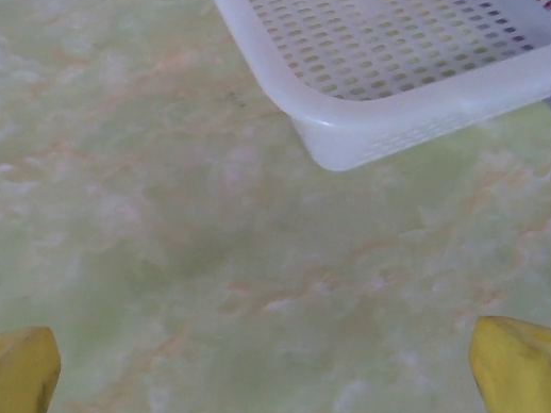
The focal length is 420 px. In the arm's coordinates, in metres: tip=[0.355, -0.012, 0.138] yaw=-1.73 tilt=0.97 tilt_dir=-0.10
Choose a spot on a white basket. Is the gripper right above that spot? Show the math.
White basket: at (389, 40)
Spot straight below the gripper: (287, 384)
Gap right in the picture ≈ 0.086 m
Gap up in the picture ≈ 0.218 m
Picture right, in the arm's axes = (cos(yaw), sin(yaw)) = (cos(-1.73), sin(-1.73)) = (-0.159, -0.987)
Picture up, in the arm's axes = (-sin(yaw), cos(yaw)) = (0.987, -0.159)
Move = gap right × picture right + gap up × picture up = 0.086 × (-0.159, -0.987) + 0.218 × (0.987, -0.159) = (0.201, -0.120) m
New position = tip + move = (0.355, -0.012) + (0.201, -0.120) = (0.556, -0.132) m
Distance to move = √(0.201² + (-0.120)²) = 0.234 m
Lined up (within 0.02 m)? 0.234 ≥ 0.02, so no
